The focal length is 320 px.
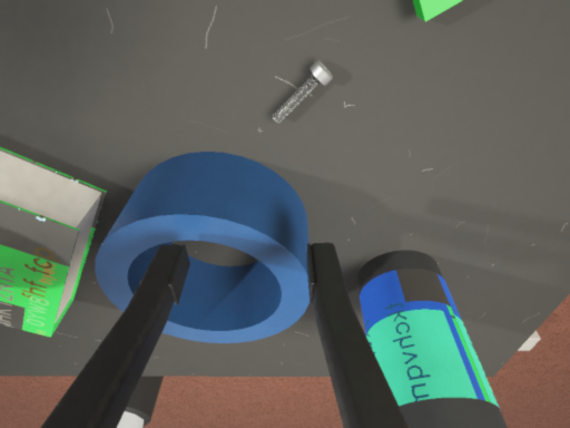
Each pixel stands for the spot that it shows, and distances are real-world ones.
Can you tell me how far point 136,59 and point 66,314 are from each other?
236 mm

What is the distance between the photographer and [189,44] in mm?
129

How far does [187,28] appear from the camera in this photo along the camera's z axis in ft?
0.41

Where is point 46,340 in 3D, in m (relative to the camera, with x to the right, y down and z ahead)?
(-0.225, 0.119, 0.300)

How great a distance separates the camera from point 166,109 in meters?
0.15

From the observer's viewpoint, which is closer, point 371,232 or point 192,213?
point 192,213

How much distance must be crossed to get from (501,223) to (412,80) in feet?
0.36

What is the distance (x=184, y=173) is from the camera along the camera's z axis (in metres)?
0.15

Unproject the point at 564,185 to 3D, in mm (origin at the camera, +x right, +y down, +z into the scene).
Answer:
(149, -15, 170)

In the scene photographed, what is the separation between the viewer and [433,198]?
7.02 inches

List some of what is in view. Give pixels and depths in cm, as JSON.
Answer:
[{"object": "bottle", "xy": [423, 343], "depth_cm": 16.0}, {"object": "bolt", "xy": [304, 89], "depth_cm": 13.4}]

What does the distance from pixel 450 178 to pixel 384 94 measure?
63 millimetres

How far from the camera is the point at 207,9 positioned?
0.396 ft

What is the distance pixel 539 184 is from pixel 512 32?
0.282ft

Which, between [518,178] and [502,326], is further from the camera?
[502,326]

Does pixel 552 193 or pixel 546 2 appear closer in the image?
pixel 546 2

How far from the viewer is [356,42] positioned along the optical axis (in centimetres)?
12.7

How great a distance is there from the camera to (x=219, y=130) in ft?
0.51
